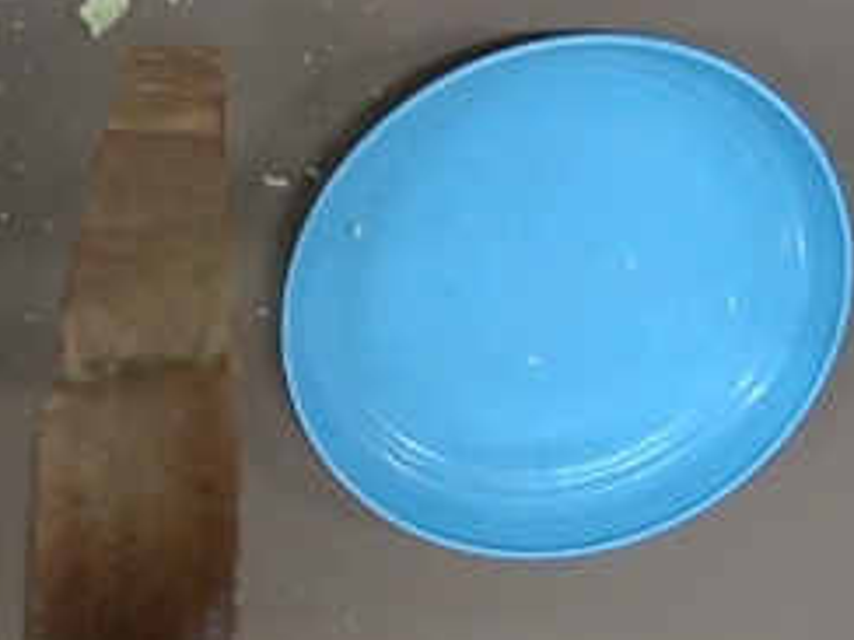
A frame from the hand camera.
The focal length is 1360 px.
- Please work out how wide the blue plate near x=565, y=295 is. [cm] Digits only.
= 19.7
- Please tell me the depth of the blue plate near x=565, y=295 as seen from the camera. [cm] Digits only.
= 47.8
